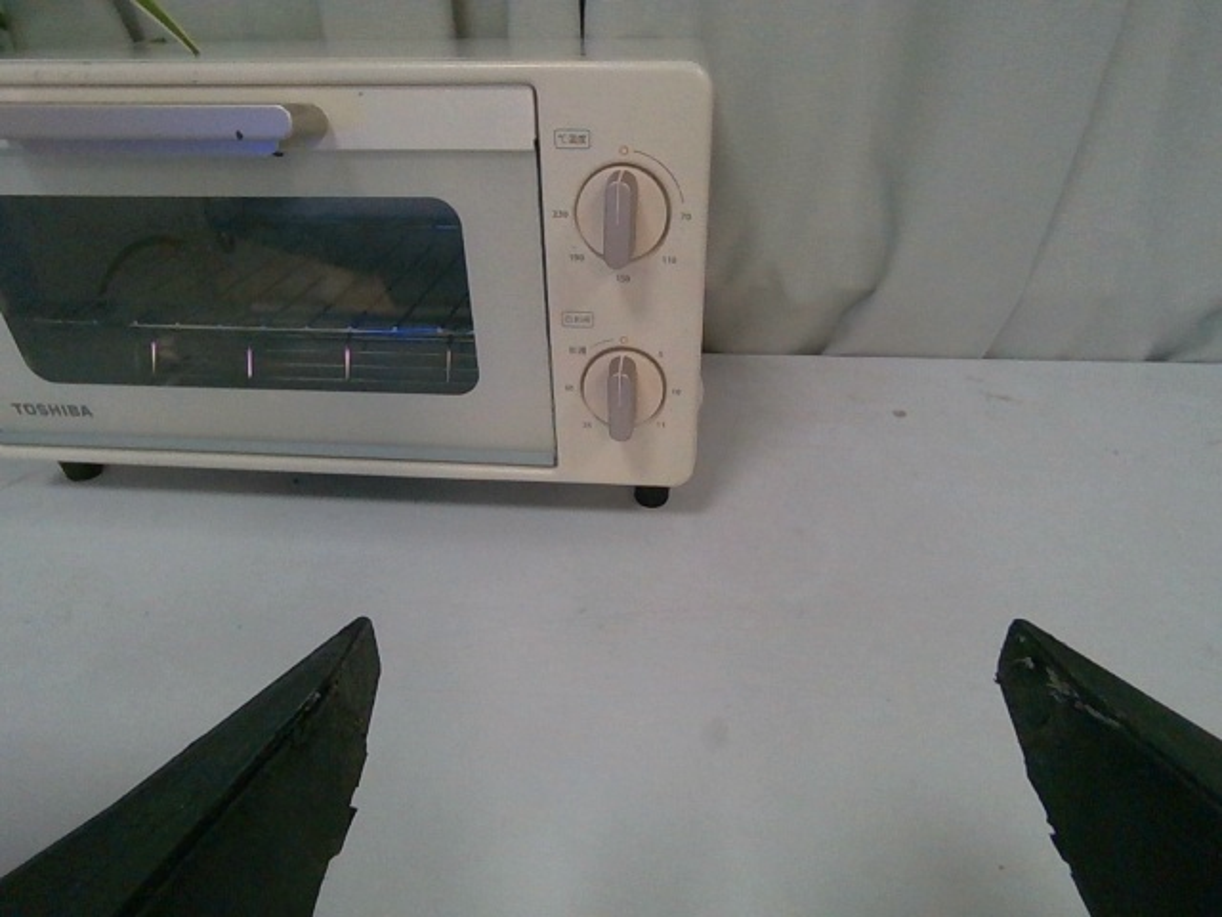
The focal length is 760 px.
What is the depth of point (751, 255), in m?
0.505
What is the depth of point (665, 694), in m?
0.285
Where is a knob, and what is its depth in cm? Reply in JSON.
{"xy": [621, 201], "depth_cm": 27.9}
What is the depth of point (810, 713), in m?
0.278
